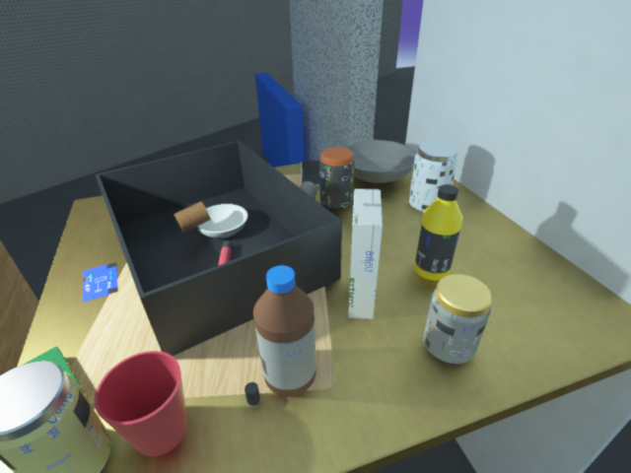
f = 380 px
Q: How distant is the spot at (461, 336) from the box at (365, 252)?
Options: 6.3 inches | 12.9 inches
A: 6.3 inches
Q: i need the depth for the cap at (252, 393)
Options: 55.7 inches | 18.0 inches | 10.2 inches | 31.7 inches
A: 18.0 inches
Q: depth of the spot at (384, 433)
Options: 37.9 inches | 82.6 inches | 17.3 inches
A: 17.3 inches
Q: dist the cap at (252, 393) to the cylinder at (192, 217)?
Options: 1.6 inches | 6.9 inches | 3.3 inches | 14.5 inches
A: 14.5 inches
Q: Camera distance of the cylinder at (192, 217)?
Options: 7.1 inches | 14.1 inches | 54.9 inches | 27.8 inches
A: 27.8 inches
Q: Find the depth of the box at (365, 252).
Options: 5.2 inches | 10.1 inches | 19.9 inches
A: 19.9 inches
